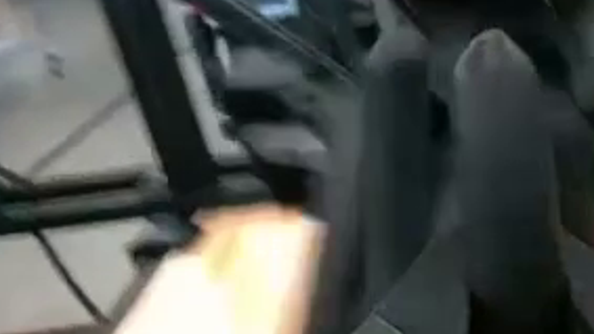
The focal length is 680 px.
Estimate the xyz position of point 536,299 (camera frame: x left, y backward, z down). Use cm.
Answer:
(-2.9, -7.8, 1.6)

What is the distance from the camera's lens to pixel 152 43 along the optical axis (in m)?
0.56

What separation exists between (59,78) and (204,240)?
4.03m

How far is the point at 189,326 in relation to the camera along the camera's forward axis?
47.9 centimetres

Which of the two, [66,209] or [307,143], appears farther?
[66,209]

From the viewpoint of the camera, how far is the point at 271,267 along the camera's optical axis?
51.5cm

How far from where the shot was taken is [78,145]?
10.639 ft

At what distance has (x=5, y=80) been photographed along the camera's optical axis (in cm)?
456.0

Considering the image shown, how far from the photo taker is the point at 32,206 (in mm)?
689

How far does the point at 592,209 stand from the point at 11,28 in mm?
4912

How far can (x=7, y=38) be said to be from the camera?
4.49 m

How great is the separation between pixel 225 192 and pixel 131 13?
167 mm

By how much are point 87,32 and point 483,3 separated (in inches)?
212.78

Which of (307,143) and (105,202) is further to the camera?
(105,202)

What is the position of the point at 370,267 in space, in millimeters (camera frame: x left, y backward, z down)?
(-17, -151, 22)

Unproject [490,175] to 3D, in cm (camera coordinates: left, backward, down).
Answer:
(-2.4, -8.0, 0.1)

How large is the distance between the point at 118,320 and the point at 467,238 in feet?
1.51

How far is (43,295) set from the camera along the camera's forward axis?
2.24 m

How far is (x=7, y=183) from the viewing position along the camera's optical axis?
2.354 feet

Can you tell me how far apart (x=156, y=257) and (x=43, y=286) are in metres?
1.85
